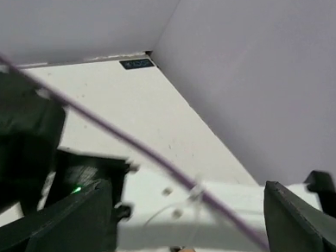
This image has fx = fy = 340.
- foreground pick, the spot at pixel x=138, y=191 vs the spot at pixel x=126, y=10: The spot at pixel x=138, y=191
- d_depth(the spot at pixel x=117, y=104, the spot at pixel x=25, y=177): 57.2 cm
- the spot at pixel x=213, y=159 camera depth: 83.5 cm
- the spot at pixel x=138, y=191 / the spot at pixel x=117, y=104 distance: 54.1 cm
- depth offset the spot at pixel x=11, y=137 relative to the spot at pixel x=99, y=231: 7.5 cm
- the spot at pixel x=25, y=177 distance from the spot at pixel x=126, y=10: 70.2 cm
